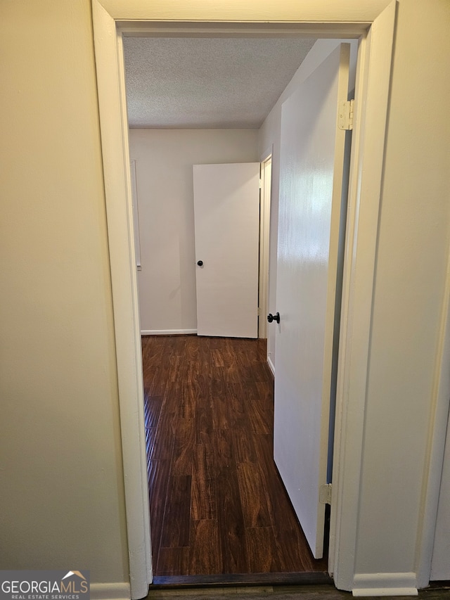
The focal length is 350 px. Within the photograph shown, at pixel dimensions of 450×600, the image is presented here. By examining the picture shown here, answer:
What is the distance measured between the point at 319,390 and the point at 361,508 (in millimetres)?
458

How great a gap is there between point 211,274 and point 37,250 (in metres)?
3.07

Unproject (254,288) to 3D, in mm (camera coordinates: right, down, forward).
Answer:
(341, -131, 4094)

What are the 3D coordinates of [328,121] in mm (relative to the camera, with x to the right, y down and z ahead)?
(366, -634, 1245)

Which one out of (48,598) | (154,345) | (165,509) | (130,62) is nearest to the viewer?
(48,598)

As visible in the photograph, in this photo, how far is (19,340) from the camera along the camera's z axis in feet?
3.81

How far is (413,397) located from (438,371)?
13 cm

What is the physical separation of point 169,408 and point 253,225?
221 centimetres

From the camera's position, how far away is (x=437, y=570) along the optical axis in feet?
4.55

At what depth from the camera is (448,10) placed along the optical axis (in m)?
1.02

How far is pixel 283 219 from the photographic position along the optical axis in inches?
71.9

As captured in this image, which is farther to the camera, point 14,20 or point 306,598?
point 306,598

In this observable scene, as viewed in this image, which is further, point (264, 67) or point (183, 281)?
point (183, 281)

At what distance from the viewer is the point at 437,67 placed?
1.05 m

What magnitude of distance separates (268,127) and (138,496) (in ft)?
10.8

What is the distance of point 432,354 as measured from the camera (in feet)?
4.03

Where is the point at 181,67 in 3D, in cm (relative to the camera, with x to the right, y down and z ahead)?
(-29, -154, 232)

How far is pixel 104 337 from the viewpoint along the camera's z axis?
1.18 meters

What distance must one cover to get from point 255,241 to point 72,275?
9.92 ft

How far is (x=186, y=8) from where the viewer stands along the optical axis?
3.26ft

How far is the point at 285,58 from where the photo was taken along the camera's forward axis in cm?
219

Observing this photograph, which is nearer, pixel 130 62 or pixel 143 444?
pixel 143 444

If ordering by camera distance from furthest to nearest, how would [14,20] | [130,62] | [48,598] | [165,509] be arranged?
[130,62]
[165,509]
[48,598]
[14,20]
